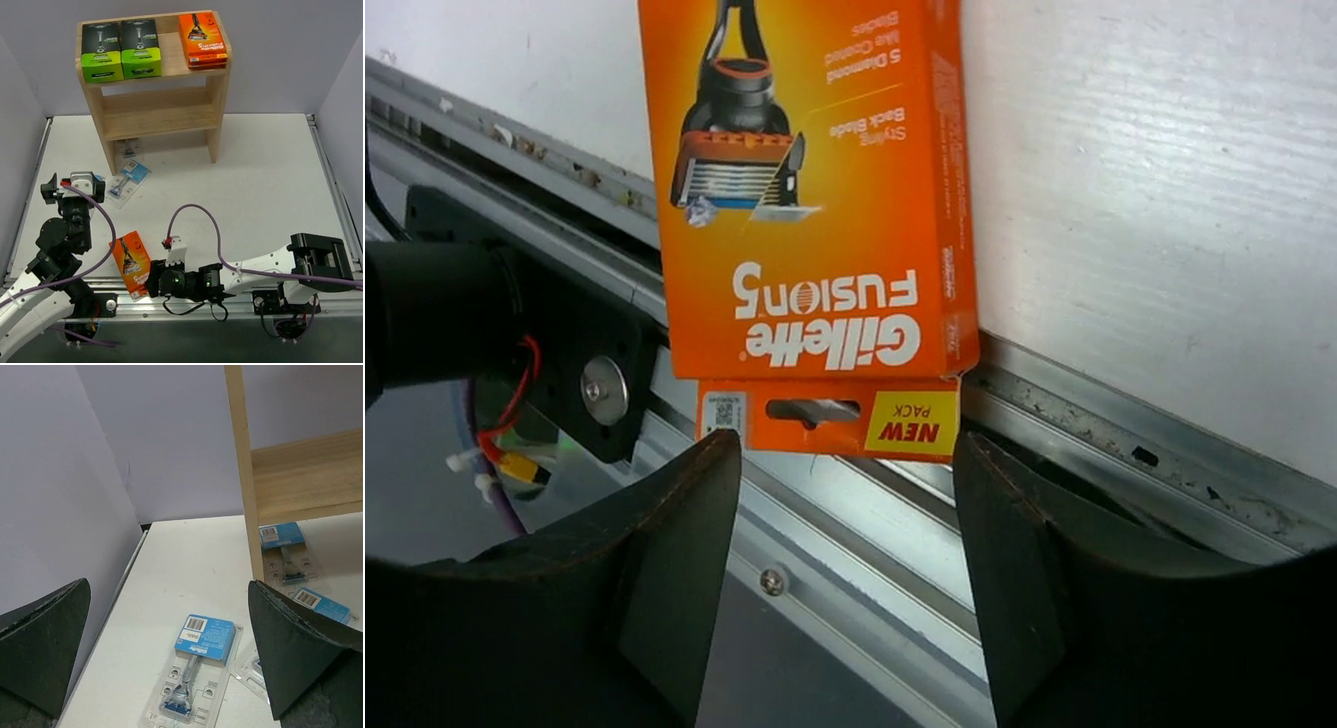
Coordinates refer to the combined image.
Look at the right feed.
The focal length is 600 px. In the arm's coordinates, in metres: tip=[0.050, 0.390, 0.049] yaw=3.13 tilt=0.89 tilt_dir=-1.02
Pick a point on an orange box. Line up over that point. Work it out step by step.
Orange box: at (805, 198)
Going straight down, the gripper lands at: (888, 416)
Gap right in the picture ~ -0.023 m
Gap up in the picture ~ 0.062 m
Picture right, in the arm's axes = (cos(yaw), sin(yaw)) = (cos(3.13), sin(3.13)) = (-1.000, 0.012)
Picture up, in the arm's axes = (-sin(yaw), cos(yaw)) = (-0.012, -1.000)
Move = gap right * picture right + gap up * picture up = -0.023 * (-1.000, 0.012) + 0.062 * (-0.012, -1.000) = (0.022, -0.062) m
Goal = tip + move = (0.050, 0.390) + (0.022, -0.062) = (0.072, 0.328) m
Length of the move = sqrt(0.022**2 + (-0.062)**2) = 0.066 m
Lined up already (within 0.02 m)? 0.066 >= 0.02, so no
